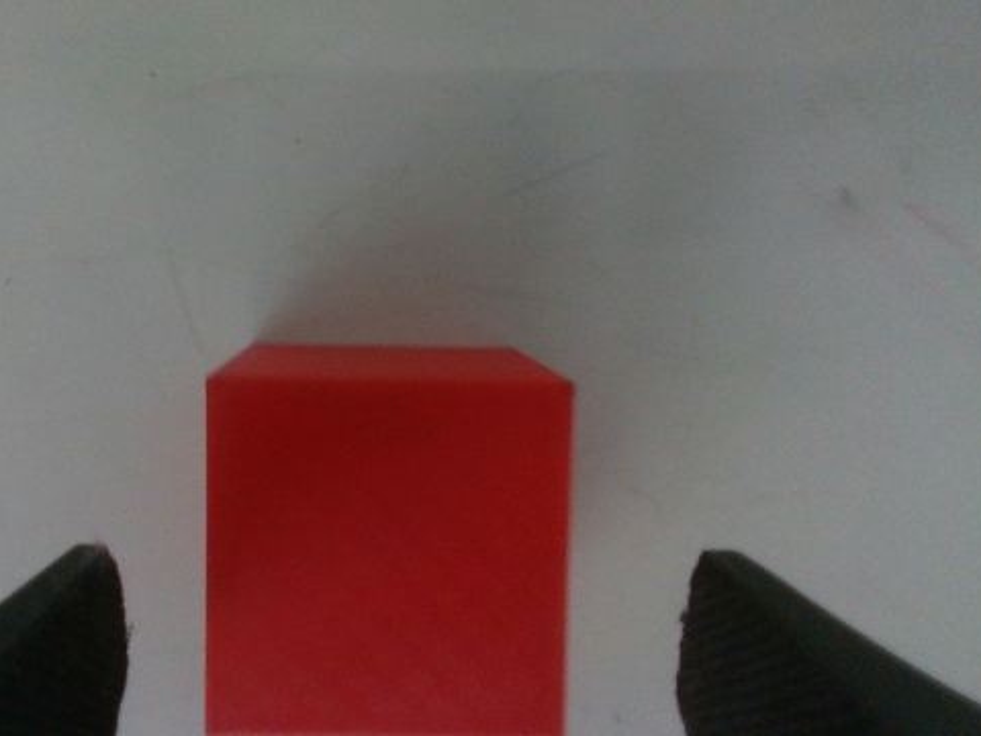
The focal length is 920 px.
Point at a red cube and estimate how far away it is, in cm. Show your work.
Position in the image: (389, 450)
Edge pixels: (209, 539), (567, 539)
Size in pixels = 567 - 209 = 358 px
Actual size ≈ 5.2 cm
Distance from the camera = focal length × actual size / size in pixels = 920 × 5.2 / 358 = 13.4 cm
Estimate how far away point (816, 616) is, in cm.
9.8
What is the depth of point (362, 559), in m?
0.132
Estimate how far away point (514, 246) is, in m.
0.167
